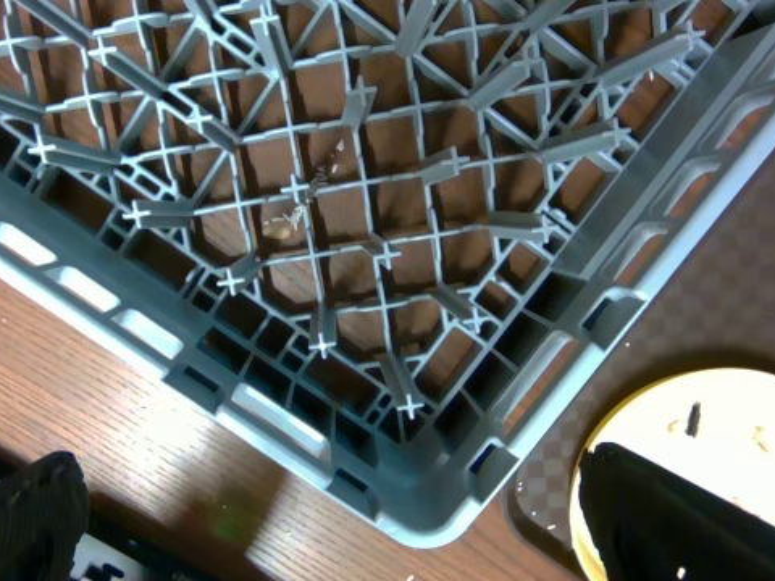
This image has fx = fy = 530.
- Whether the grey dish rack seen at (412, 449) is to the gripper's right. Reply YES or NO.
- YES
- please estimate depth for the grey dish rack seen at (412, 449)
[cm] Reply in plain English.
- I'd say 33.0 cm.
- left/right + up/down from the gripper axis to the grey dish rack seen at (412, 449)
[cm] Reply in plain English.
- Move 5.5 cm right and 16.2 cm down.
